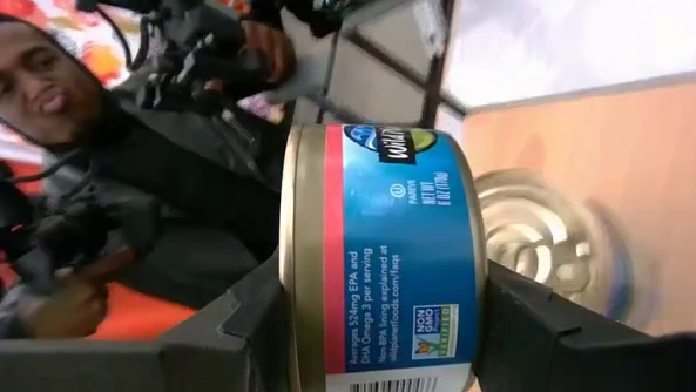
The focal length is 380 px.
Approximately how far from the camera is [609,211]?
0.720 feet

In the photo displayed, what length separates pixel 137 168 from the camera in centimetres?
82.9

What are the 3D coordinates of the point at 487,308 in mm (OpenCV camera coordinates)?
(30, 24, 82)

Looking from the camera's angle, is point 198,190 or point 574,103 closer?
point 574,103

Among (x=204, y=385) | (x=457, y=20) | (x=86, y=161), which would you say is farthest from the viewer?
(x=86, y=161)

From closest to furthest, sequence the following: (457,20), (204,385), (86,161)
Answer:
(204,385) < (457,20) < (86,161)

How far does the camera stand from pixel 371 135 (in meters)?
0.097

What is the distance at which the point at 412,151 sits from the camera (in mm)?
93

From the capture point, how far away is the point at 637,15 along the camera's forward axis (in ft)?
0.885

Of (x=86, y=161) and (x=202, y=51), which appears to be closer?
(x=202, y=51)

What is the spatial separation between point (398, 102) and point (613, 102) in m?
0.276

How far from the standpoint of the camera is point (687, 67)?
236 mm

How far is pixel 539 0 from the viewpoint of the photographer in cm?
33.7

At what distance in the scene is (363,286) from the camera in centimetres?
8.0

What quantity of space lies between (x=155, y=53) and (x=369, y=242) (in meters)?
0.527

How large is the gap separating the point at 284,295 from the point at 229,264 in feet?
2.690

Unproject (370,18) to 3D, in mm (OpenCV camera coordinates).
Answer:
(33, -263, 562)

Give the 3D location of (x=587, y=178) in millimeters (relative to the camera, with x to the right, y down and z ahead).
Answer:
(146, -10, 233)

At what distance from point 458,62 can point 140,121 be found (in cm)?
73.8

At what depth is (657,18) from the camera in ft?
0.849

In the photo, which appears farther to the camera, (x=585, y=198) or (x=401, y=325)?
(x=585, y=198)

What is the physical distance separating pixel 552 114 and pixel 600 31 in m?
0.091
